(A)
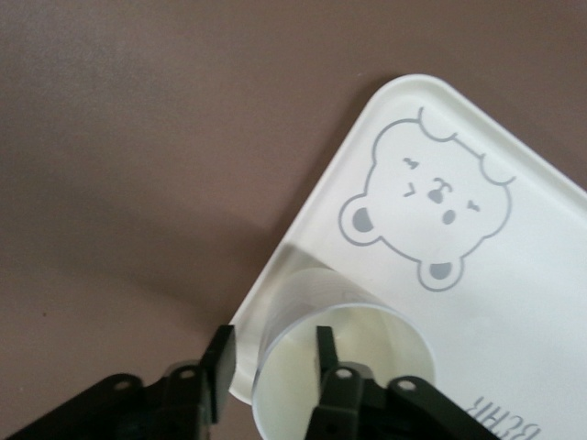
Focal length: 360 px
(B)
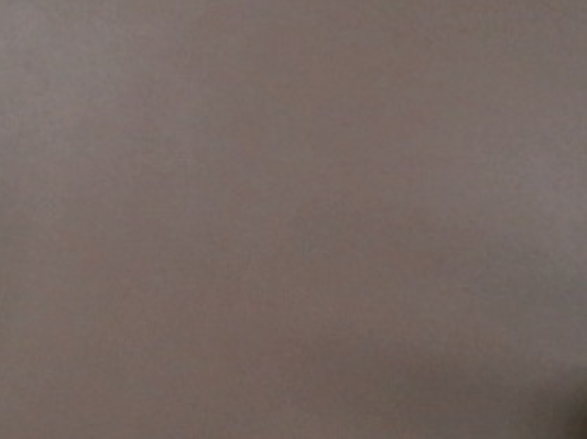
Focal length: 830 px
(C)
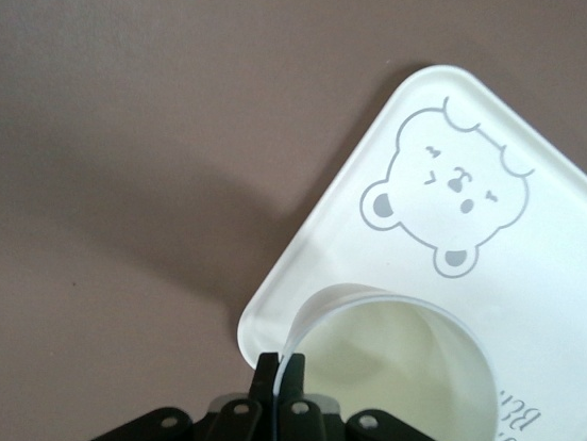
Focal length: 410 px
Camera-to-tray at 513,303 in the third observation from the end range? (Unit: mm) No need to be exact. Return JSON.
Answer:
{"value_mm": 237}
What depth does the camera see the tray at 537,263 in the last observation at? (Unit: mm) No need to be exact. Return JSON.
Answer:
{"value_mm": 274}
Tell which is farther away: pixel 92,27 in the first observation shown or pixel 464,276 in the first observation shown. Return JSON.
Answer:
{"value": "pixel 464,276 in the first observation shown"}
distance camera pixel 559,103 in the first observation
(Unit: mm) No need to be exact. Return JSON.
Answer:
{"value_mm": 221}
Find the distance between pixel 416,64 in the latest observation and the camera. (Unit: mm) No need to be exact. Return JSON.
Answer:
{"value_mm": 243}
